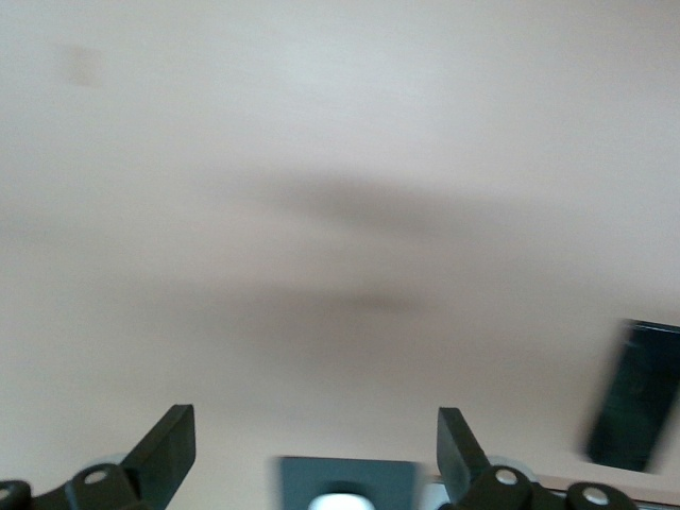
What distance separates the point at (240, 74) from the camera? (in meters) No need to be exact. roughly 0.33 meters
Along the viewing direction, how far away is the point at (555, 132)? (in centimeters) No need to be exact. roughly 34 centimeters
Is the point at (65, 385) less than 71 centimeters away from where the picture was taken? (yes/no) yes
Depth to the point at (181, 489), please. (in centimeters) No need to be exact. roughly 47 centimeters
